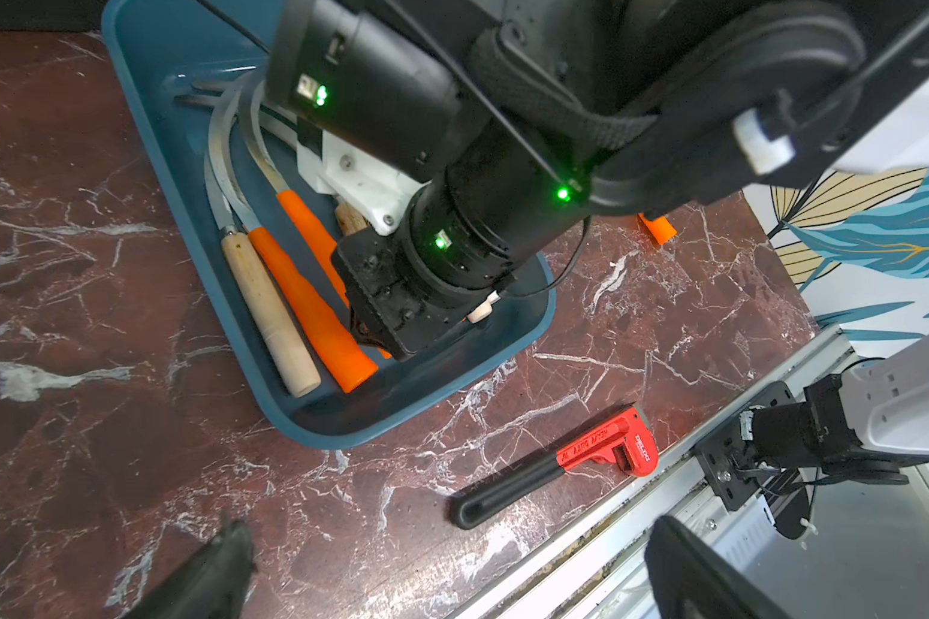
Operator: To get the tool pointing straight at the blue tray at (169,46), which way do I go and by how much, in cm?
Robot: Left: 22.7 cm; up: 11.8 cm
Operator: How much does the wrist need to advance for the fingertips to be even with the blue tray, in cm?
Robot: Approx. 31.8 cm
